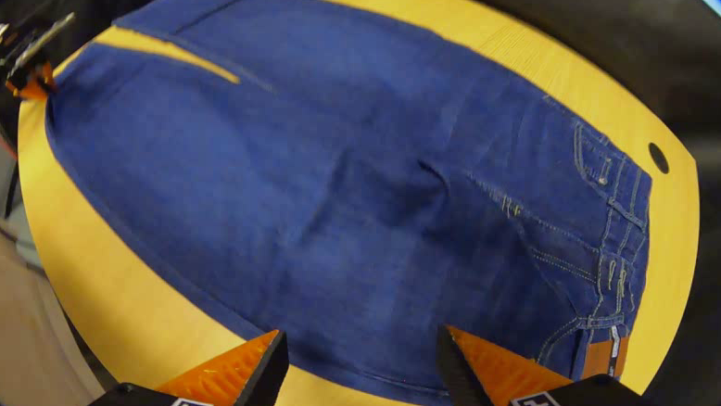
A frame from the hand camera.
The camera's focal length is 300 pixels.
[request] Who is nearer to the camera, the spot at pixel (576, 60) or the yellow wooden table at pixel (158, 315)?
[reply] The yellow wooden table at pixel (158, 315) is in front.
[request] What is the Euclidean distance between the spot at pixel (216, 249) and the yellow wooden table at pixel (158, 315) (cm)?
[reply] About 8.3 centimeters apart.
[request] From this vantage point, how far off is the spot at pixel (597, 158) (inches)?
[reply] Around 9.0 inches.
